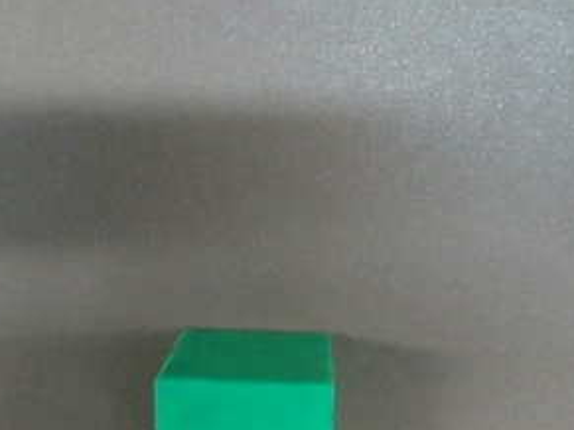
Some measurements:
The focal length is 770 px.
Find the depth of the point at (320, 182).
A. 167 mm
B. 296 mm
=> A. 167 mm
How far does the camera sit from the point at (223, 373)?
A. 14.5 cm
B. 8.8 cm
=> A. 14.5 cm
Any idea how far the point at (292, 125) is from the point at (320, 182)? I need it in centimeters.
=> 1.4 cm
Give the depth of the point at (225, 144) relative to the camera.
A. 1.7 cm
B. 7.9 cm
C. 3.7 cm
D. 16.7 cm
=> D. 16.7 cm
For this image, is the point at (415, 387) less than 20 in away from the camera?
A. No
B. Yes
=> B. Yes
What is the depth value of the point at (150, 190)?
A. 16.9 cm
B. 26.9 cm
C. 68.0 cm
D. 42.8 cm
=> A. 16.9 cm
